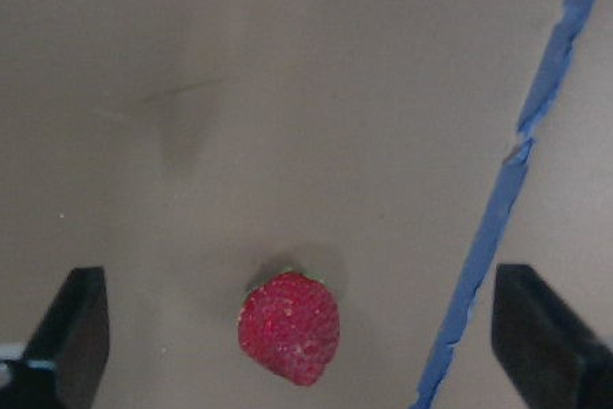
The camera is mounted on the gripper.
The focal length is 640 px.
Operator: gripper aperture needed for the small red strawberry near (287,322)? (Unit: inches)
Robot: 1.2 in
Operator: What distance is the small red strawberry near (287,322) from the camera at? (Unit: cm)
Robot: 19.2 cm
